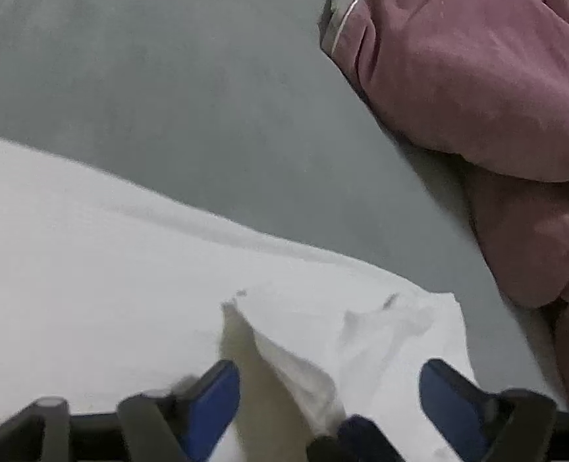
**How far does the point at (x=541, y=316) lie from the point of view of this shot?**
About 0.442m.

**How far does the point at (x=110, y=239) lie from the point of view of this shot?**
About 0.165m.

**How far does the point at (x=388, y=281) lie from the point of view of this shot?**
About 0.271m.

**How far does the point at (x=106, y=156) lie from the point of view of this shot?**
About 0.182m.

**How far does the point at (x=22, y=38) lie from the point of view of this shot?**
About 0.172m.

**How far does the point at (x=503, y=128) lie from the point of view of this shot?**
About 0.337m.

